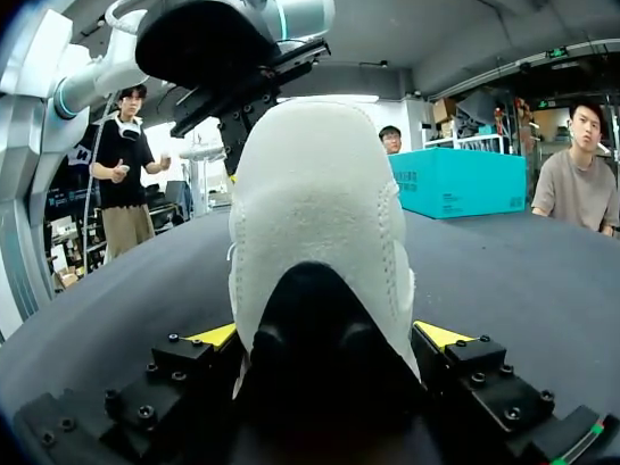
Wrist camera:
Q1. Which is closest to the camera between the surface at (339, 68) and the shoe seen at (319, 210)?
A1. The shoe seen at (319, 210).

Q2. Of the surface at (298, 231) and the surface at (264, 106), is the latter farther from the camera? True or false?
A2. True.

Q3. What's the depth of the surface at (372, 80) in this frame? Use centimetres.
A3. 443 cm.

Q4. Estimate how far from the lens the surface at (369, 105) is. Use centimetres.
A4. 467 cm.

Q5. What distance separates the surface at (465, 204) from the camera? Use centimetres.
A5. 40 cm.

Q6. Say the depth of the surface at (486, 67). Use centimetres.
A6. 241 cm.

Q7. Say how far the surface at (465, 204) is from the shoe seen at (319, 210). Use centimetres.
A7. 46 cm.

